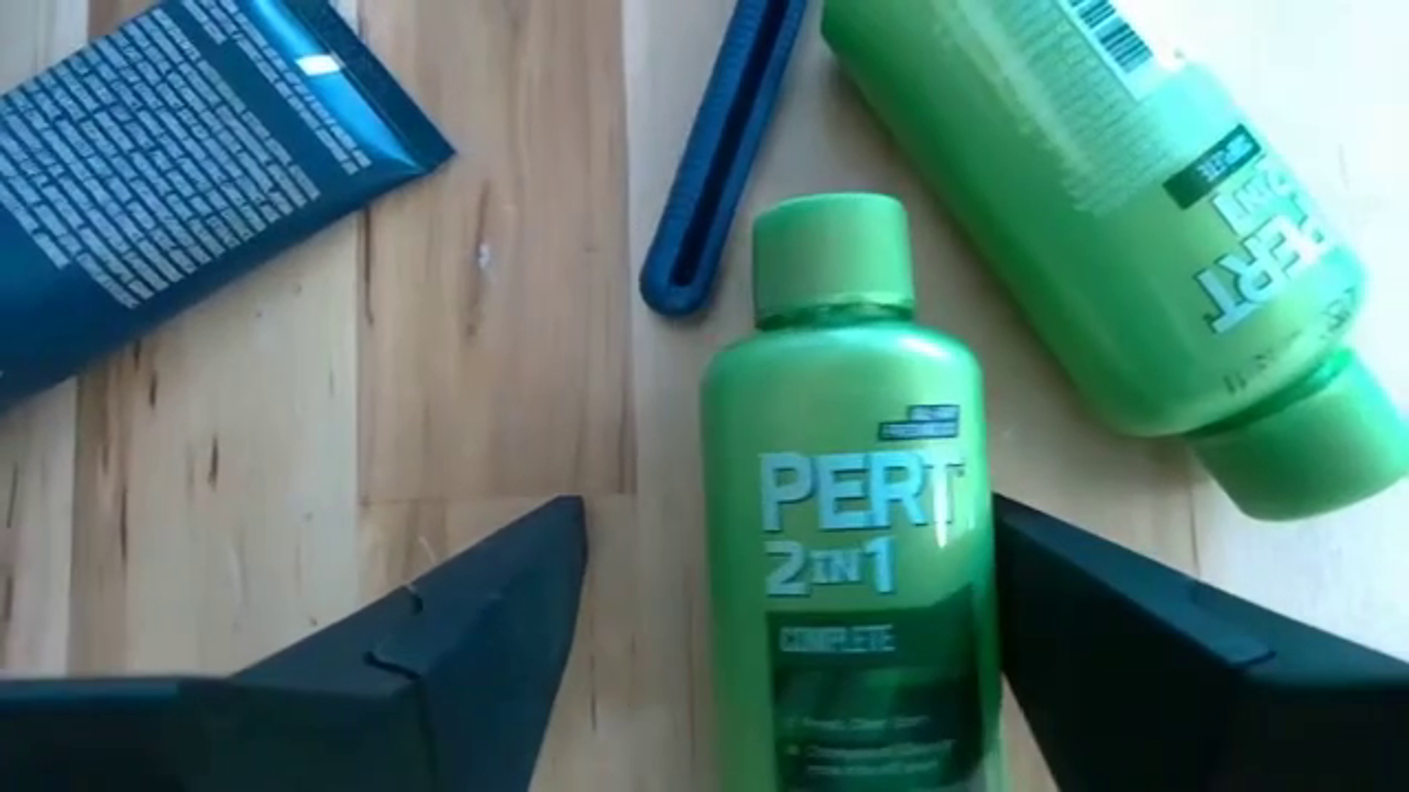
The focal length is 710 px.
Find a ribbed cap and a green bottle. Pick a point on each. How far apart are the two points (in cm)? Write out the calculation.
Ribbed cap: pixel (833, 238), depth ≈ 8.8 cm
Green bottle: pixel (859, 689), depth ≈ 8.1 cm
Difference in the image plane ≈ 5.3 cm
Depth difference = 8.8 − 8.1 = 0.7 cm
Distance = √(difference in the image plane² + depth difference²) = √(5.3² + 0.7²) = 5.3 cm
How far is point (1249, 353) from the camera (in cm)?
8.6
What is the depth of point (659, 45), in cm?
11.5
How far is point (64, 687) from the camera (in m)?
0.034
